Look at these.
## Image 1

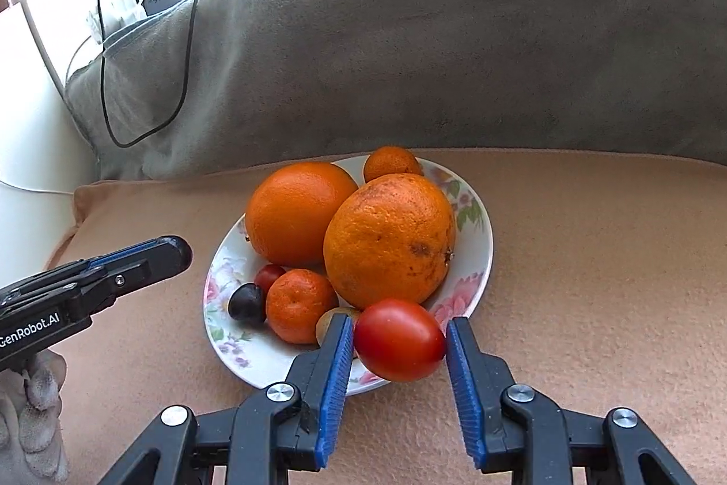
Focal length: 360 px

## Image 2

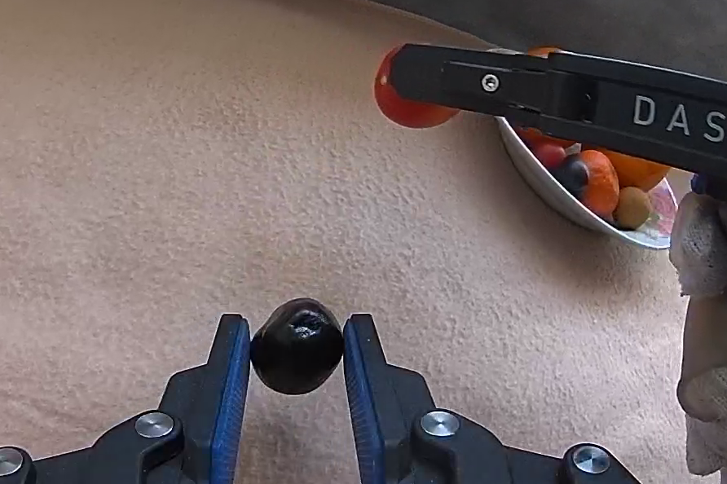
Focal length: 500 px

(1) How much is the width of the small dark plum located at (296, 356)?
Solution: 0.8 inches
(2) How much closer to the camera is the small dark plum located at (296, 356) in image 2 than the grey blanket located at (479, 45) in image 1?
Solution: 3.4 inches
